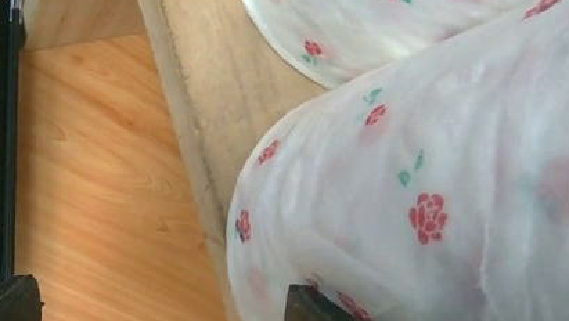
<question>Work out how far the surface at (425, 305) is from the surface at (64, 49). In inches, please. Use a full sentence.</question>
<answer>As the crow flies, the surface at (425, 305) to the surface at (64, 49) is 13.0 in.</answer>
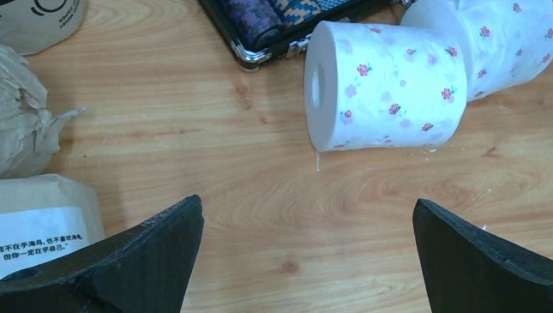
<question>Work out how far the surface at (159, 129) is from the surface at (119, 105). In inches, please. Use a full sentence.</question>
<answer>As the crow flies, the surface at (159, 129) to the surface at (119, 105) is 1.6 in.</answer>
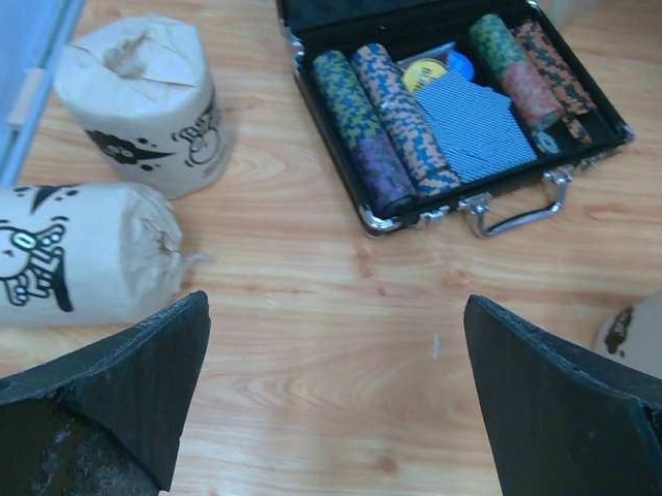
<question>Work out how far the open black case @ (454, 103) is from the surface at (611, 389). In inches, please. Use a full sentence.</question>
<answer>As the crow flies, the open black case @ (454, 103) to the surface at (611, 389) is 16.6 in.</answer>
